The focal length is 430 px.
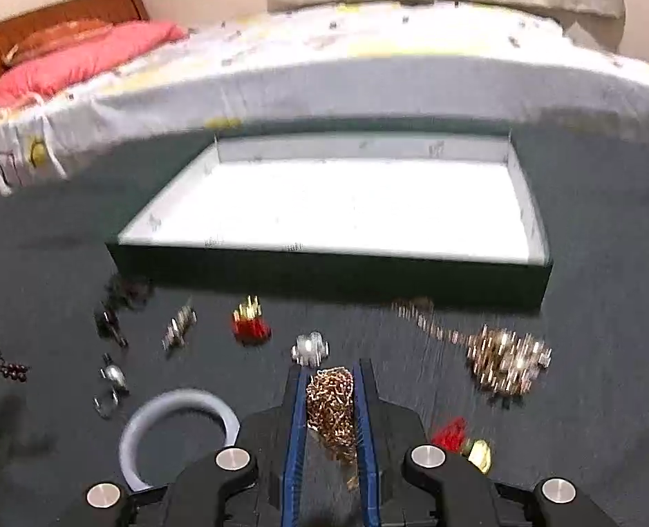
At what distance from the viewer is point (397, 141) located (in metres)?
0.416

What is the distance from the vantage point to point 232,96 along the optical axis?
67.2 cm

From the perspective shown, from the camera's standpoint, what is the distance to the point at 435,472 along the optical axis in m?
0.072

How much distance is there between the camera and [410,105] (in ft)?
1.951

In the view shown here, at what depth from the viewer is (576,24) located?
1480 millimetres

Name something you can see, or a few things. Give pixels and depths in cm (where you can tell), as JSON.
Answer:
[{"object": "bunched gold chain", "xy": [332, 410]}, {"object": "red-and-gold ornament", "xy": [251, 324], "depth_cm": 25.3}, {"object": "silver charm", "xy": [309, 348], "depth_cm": 23.9}, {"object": "pale bangle", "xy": [141, 426]}, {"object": "bed", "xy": [360, 72], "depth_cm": 59.7}, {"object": "shallow white-lined tray", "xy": [533, 224], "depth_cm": 27.9}]

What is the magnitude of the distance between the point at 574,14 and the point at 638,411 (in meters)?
2.028

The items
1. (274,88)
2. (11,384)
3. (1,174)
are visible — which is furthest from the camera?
(1,174)

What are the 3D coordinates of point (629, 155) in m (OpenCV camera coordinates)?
(0.394, -0.142, 0.431)

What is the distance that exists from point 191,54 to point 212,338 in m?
1.024

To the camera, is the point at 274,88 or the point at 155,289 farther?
the point at 274,88

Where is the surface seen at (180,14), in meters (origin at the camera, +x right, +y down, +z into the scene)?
(-0.800, -1.385, 1.961)

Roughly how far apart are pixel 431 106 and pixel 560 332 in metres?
0.452

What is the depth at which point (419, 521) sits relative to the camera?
64 mm

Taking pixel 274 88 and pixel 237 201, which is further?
pixel 274 88

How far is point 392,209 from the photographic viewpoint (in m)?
0.353

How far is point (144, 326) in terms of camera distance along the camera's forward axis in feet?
0.916

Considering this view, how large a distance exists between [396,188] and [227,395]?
0.244 metres
